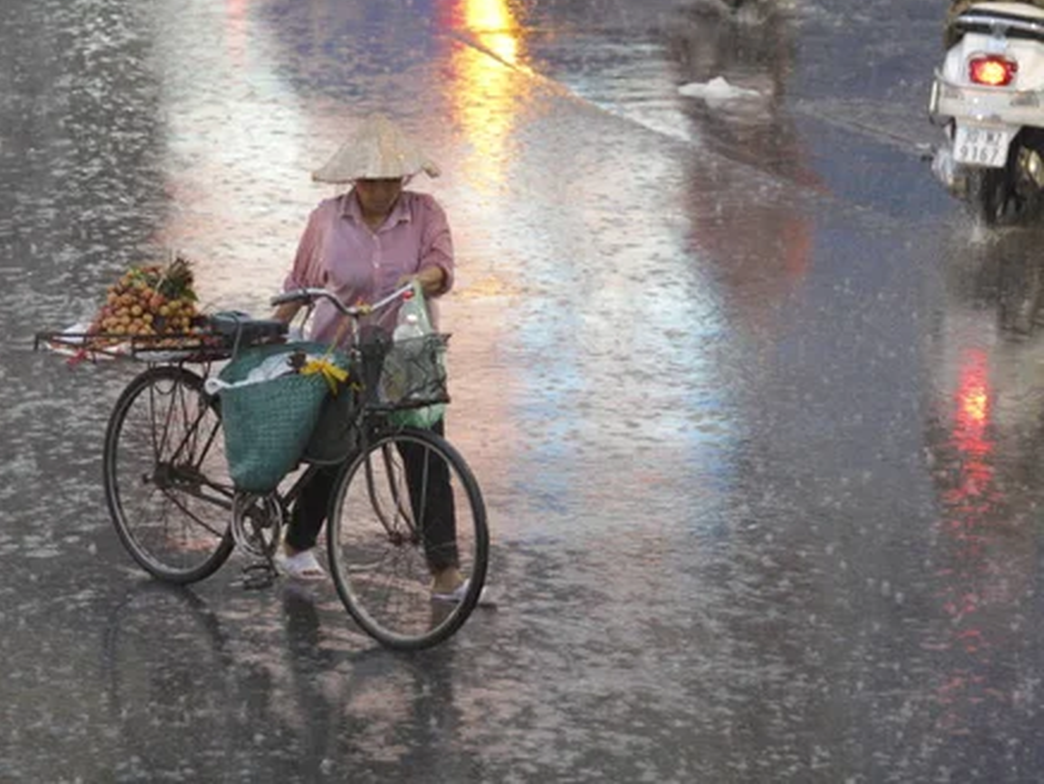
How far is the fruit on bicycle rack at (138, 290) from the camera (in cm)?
1728.1
